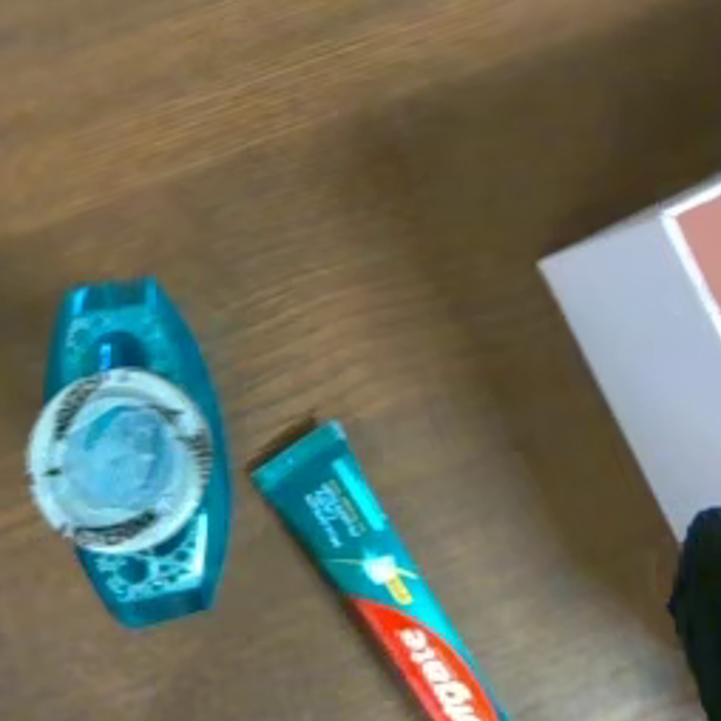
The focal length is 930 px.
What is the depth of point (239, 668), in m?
0.320
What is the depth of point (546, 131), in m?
0.358
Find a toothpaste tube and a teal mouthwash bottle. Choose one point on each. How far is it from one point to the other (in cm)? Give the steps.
Toothpaste tube: at (313, 486), depth: about 32.0 cm
Teal mouthwash bottle: at (129, 447), depth: about 15.8 cm
Gap in the image plane: about 6.6 cm
Depth gap = 32.0 - 15.8 = 16.2 cm
Straight-line distance = sqrt(gap in the image plane^2 + depth gap^2) = sqrt(6.6^2 + 16.2^2) = 17.5 cm
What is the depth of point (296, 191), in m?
0.348
